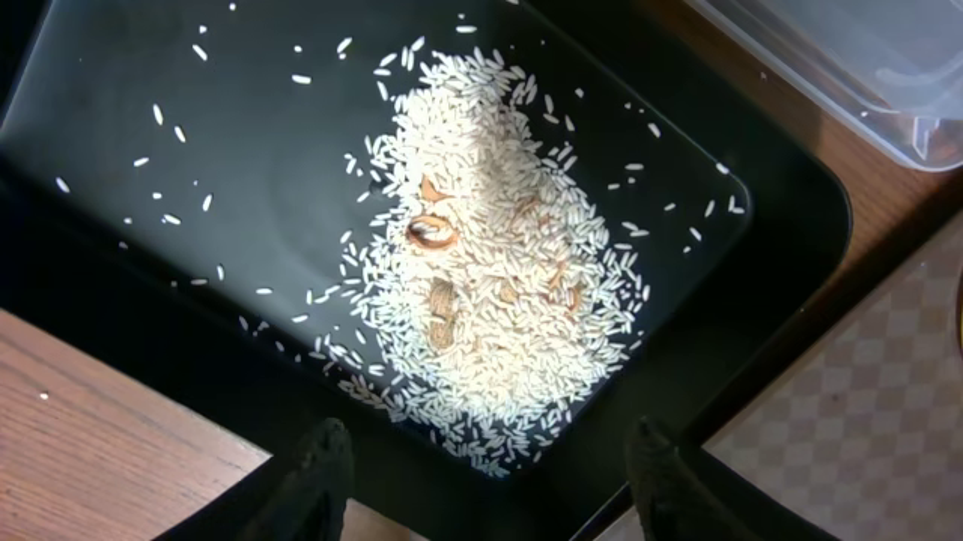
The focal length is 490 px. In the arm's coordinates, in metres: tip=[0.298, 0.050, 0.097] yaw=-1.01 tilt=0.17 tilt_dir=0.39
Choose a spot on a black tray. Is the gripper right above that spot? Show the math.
Black tray: pixel (199, 362)
Going straight down, the gripper lands at: (476, 284)
Gap right in the picture ≈ -0.104 m
Gap up in the picture ≈ -0.026 m
Picture right, in the arm's axes = (cos(yaw), sin(yaw)) = (cos(-1.01), sin(-1.01)) = (0.532, -0.847)
Picture up, in the arm's axes = (-sin(yaw), cos(yaw)) = (0.847, 0.532)
Move = gap right × picture right + gap up × picture up = -0.104 × (0.532, -0.847) + (-0.026) × (0.847, 0.532) = (-0.077, 0.074) m
New position = tip + move = (0.298, 0.050) + (-0.077, 0.074) = (0.221, 0.124) m
Distance to move = √((-0.077)² + 0.074²) = 0.107 m
Lined up (within 0.02 m)? 0.107 ≥ 0.02, so no
